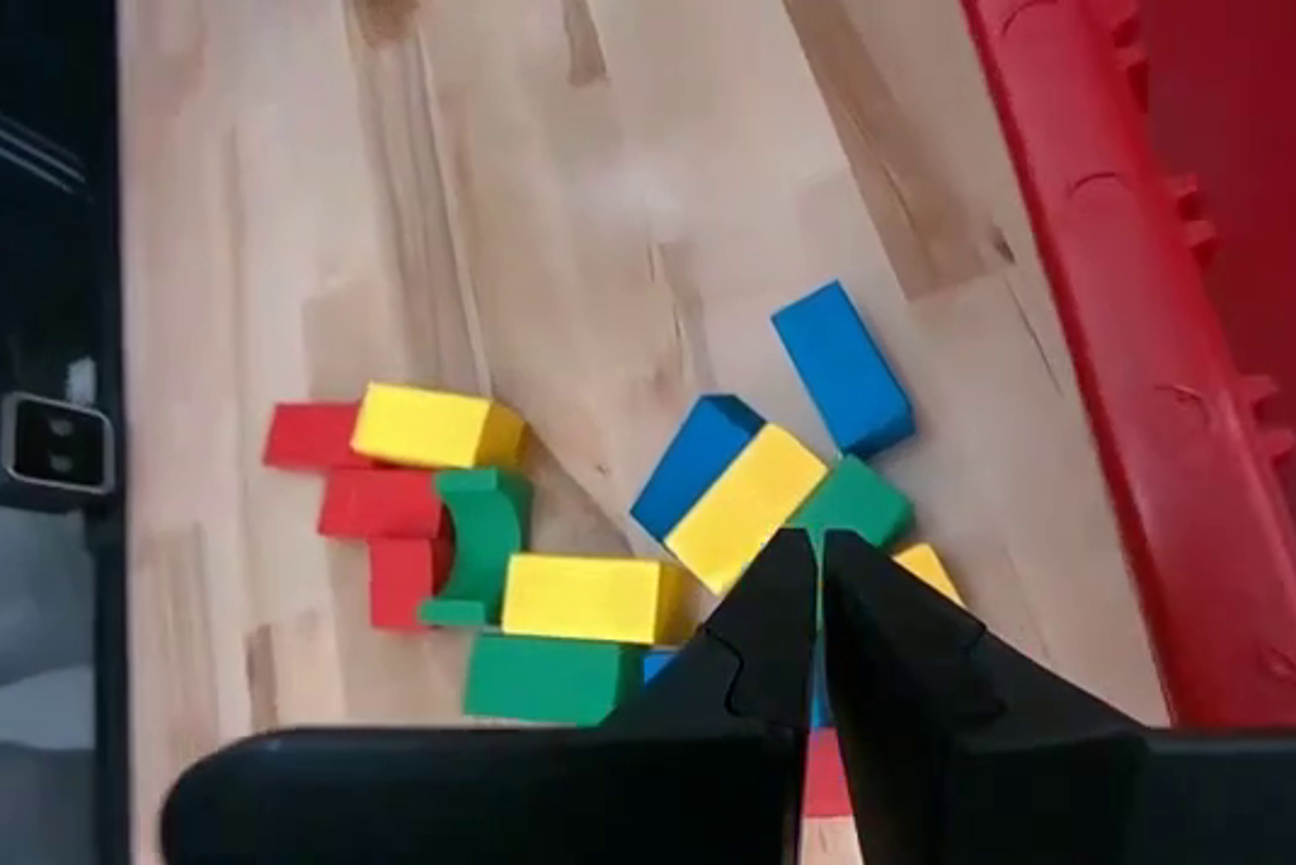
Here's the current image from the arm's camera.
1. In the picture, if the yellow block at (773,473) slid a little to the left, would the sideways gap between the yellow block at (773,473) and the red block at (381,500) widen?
No.
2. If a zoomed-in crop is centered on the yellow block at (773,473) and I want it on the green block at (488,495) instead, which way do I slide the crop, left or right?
Left.
